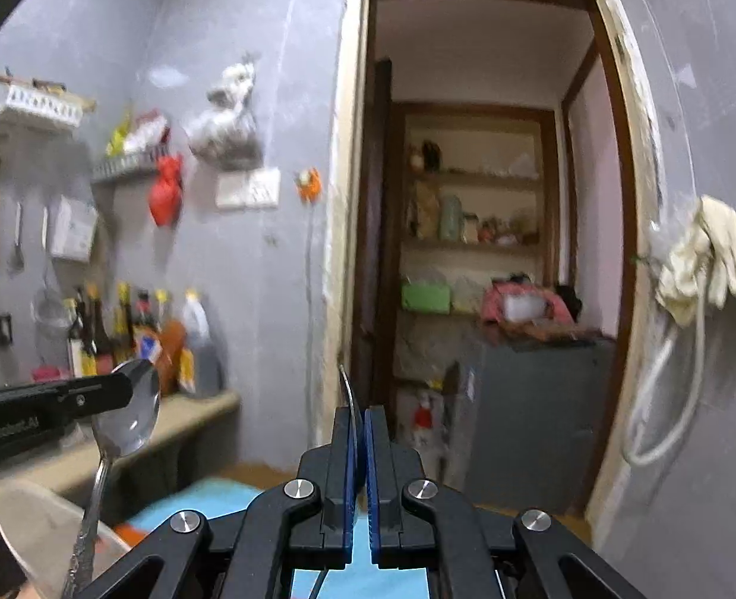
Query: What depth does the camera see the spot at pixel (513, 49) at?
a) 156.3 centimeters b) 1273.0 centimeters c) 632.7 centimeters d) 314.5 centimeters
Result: a)
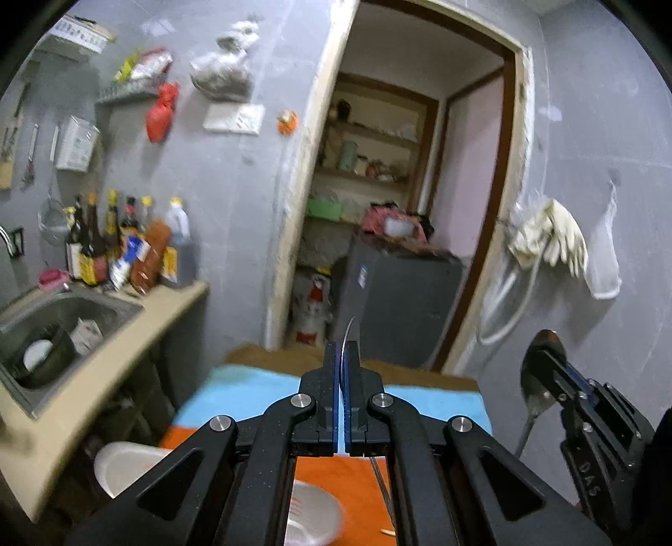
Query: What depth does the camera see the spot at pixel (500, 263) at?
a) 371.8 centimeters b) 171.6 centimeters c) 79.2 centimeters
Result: c)
